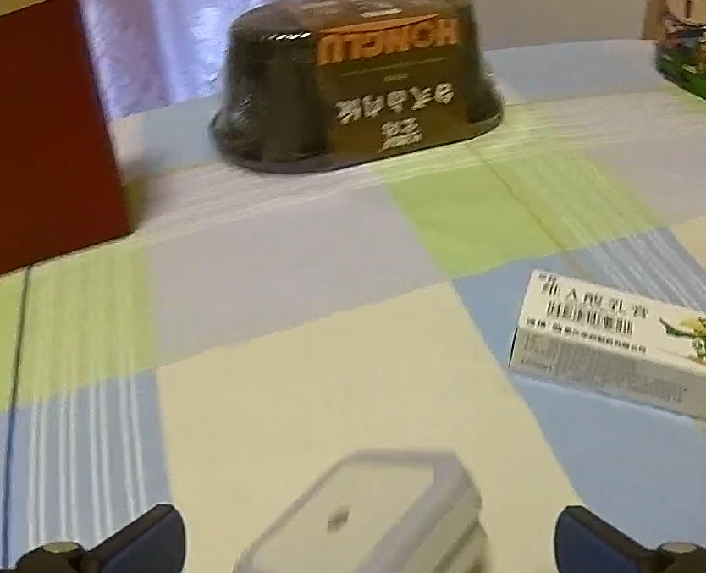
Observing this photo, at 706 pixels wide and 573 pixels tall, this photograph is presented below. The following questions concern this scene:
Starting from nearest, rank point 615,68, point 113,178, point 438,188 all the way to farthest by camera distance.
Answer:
point 113,178 < point 438,188 < point 615,68

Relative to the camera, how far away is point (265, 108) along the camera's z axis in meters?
0.374

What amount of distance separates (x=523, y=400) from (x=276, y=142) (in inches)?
8.69

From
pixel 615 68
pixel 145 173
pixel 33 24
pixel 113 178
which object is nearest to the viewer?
pixel 33 24

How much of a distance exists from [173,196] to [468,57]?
8.26 inches

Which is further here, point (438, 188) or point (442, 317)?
point (438, 188)

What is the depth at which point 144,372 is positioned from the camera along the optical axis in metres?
0.270

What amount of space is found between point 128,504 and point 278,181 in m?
0.223

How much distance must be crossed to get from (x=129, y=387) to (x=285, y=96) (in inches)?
7.78

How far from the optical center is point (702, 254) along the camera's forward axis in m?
0.321

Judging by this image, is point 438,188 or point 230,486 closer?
point 230,486

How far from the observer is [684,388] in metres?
0.230

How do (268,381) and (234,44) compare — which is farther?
(234,44)

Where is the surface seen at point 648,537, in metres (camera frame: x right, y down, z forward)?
(0.107, 0.089, 0.198)

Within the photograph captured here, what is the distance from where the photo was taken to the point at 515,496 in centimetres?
21.6

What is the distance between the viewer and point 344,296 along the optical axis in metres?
0.301

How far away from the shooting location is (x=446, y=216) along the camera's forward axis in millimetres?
349

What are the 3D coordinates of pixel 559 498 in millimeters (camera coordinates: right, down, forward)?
(76, 77, 214)

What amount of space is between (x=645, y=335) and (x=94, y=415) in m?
0.234

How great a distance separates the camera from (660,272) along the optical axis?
1.015 feet

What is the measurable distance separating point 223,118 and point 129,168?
7.4cm

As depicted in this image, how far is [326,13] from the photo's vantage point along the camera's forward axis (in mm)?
368

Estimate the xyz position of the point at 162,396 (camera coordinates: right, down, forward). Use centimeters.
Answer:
(-8.2, 4.6, 26.0)
